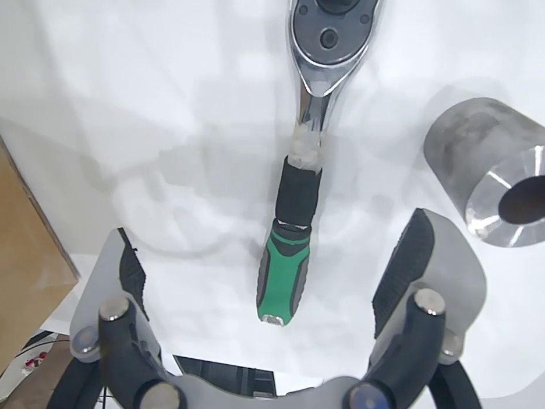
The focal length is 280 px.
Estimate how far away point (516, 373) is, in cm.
21.7
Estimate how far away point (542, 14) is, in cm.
9.3
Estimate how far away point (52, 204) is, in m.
0.186
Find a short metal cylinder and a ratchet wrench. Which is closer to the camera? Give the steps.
Short metal cylinder: at (512, 175), depth ≈ 8.1 cm
Ratchet wrench: at (315, 85), depth ≈ 10.4 cm
Comparison: 8.1 < 10.4
Answer: short metal cylinder
